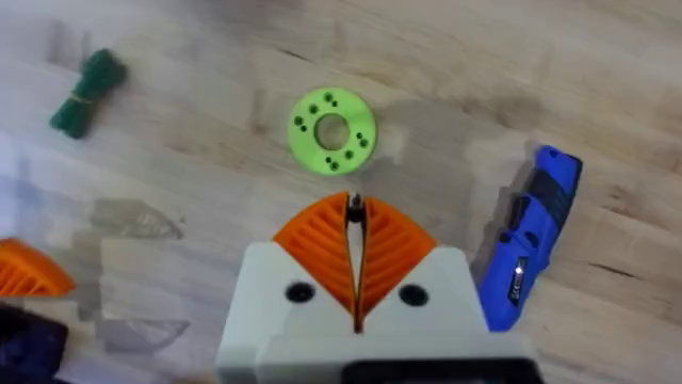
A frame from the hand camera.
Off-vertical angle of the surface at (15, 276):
84 degrees
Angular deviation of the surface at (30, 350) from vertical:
82 degrees
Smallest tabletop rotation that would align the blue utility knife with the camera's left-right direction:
69 degrees
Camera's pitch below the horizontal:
79 degrees
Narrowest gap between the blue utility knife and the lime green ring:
151 mm
